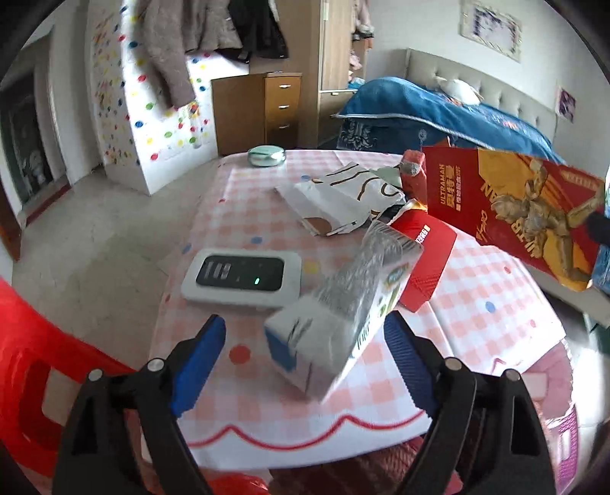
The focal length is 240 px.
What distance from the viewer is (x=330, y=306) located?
10.0 centimetres

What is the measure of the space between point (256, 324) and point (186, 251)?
12.1 cm

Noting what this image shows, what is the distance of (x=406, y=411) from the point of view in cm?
11.9

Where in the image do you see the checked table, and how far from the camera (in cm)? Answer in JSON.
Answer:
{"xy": [476, 335], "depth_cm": 15.7}

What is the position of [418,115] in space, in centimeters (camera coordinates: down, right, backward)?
(-34.0, 27.3, -43.8)

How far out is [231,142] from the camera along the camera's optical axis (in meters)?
1.40

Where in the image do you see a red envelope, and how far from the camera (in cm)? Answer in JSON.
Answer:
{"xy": [423, 266], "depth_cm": 20.3}

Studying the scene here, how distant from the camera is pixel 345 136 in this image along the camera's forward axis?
2.058 ft

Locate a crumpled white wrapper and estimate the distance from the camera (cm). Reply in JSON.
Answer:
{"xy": [343, 205], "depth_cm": 26.7}

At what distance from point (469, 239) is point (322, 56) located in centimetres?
155.2

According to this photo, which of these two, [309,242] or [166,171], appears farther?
[166,171]

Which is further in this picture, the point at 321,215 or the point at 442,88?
the point at 442,88

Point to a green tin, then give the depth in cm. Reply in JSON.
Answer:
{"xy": [266, 156], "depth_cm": 35.9}

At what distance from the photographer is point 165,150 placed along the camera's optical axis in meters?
1.09

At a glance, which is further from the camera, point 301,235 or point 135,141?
point 135,141

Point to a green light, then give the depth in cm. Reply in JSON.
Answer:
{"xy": [257, 281], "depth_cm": 17.5}

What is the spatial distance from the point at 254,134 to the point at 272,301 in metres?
1.40

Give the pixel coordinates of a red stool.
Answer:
(34, 342)

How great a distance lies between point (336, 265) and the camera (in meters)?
0.21

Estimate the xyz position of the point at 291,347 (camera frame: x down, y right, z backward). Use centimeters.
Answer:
(3.8, -0.5, -9.2)

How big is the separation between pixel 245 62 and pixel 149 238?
1.37 metres

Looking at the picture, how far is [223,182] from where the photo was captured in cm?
33.1

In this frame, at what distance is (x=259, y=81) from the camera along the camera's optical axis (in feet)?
3.38
